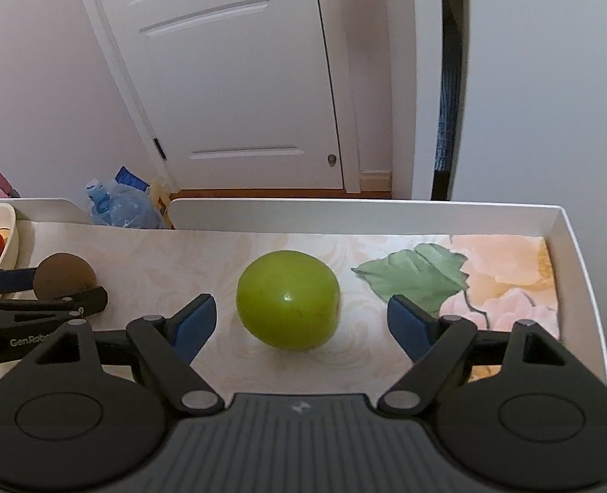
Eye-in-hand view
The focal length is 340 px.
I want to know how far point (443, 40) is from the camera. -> 7.0 in.
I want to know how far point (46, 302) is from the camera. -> 6.2 in.
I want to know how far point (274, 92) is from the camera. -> 41.1 in.
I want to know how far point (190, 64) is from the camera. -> 39.3 in.
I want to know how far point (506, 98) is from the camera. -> 7.5 in.
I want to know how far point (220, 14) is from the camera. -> 33.3 in.
